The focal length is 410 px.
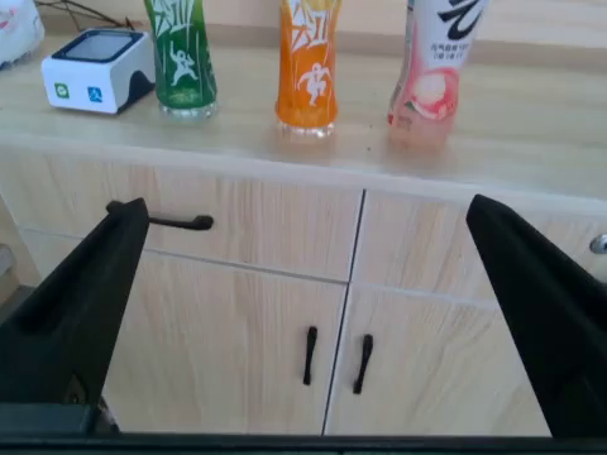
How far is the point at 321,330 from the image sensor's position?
566mm

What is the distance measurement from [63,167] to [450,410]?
651mm

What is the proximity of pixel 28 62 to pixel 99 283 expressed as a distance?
682 millimetres

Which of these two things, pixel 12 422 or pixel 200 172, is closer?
pixel 12 422

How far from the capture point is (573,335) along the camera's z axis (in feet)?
0.27

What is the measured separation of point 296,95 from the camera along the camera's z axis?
0.40 m

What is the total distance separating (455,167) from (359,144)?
98 mm

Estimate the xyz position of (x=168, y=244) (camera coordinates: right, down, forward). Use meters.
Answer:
(-0.167, 0.021, 0.501)

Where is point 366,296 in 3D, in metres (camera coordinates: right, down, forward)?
(0.075, 0.084, 0.505)

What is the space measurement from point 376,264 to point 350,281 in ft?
0.14

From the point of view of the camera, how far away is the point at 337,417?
2.433ft

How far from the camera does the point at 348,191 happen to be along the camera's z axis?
1.335 ft

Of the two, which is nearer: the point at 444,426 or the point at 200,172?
the point at 200,172

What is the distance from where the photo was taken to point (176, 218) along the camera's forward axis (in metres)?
0.47

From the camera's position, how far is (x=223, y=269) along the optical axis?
0.52 m

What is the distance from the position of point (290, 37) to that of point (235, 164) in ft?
0.42

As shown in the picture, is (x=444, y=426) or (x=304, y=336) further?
(x=444, y=426)

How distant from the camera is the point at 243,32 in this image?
704mm

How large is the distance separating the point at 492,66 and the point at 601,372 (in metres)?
0.64

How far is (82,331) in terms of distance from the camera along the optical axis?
0.08m

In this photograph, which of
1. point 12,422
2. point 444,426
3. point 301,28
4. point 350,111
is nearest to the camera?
point 12,422

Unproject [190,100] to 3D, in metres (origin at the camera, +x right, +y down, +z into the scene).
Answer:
(-0.128, -0.143, 0.457)

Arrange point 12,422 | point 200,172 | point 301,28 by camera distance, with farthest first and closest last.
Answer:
point 200,172
point 301,28
point 12,422
